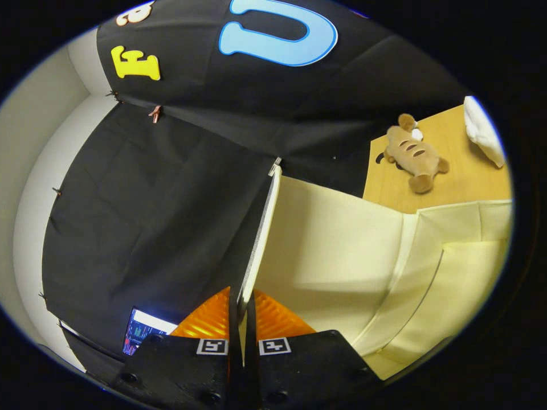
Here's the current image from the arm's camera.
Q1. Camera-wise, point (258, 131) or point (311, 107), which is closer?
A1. point (311, 107)

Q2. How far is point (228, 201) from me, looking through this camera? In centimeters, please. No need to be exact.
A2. 79cm

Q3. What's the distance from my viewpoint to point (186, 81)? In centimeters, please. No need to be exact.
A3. 54cm

